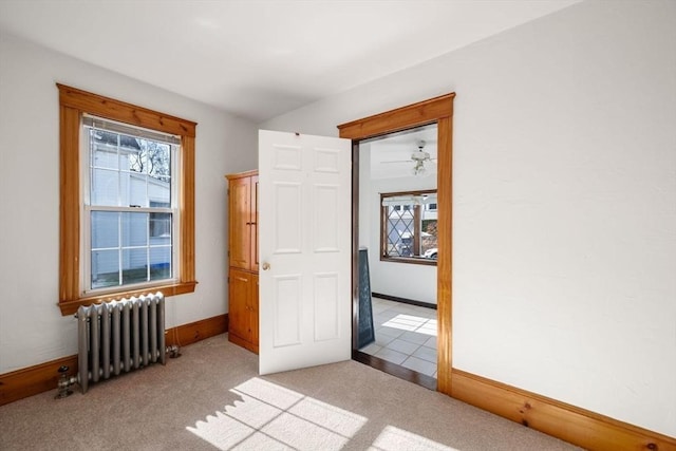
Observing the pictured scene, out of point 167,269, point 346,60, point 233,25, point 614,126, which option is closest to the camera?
point 614,126

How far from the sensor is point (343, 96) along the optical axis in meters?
2.88

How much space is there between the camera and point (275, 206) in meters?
2.54

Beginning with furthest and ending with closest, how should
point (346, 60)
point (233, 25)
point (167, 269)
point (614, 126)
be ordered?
point (167, 269), point (346, 60), point (233, 25), point (614, 126)

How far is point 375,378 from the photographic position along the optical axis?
2426 millimetres

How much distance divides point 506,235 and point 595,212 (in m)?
0.48

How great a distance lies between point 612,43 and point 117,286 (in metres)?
4.11

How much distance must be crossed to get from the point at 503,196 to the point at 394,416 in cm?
170

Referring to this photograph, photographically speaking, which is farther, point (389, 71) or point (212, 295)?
point (212, 295)

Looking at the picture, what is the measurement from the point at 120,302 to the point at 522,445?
3.12 m

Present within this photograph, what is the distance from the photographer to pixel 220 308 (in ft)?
11.2

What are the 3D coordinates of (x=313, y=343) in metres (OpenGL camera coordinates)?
(-0.23, -1.11, -2.64)

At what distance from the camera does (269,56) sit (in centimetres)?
230

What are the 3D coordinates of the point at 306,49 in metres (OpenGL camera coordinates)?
(-0.24, 1.38, -2.20)

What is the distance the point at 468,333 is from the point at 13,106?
3.76m

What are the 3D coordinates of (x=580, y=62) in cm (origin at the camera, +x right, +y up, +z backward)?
(147, 99, -171)

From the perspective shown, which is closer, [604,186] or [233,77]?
[604,186]

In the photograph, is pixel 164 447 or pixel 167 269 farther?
pixel 167 269

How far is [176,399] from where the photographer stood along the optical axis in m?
2.09

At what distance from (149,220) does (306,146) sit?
1790mm

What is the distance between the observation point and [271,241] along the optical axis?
253 cm

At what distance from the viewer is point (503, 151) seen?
77.9 inches

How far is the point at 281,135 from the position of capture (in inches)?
101
